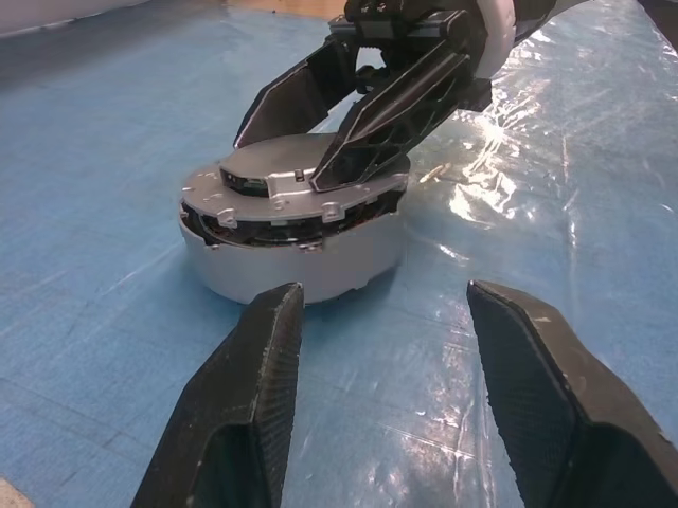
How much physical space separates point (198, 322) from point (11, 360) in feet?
0.222

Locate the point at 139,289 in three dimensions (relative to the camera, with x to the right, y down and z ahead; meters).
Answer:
(-0.087, 0.014, 0.179)

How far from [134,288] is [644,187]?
27.9 cm

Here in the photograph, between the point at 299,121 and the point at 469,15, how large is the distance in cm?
8.6

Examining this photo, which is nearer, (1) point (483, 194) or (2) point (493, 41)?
(2) point (493, 41)

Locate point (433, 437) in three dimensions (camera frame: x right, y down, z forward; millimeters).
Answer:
(29, 57, 130)

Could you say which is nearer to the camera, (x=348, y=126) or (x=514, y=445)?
(x=514, y=445)

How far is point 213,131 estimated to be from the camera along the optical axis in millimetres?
299

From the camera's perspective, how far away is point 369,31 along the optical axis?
18.1 cm

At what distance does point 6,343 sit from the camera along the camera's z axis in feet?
0.516

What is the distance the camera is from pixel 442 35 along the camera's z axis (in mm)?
158

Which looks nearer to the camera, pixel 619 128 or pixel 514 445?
pixel 514 445

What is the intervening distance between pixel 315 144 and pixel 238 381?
12.5 cm

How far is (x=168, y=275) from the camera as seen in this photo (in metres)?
0.185

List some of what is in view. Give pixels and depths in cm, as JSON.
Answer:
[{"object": "motor housing", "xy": [292, 249], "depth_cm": 13.9}]

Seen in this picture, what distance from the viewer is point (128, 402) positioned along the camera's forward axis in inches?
5.44

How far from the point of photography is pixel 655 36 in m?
0.505

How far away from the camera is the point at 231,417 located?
0.061 meters
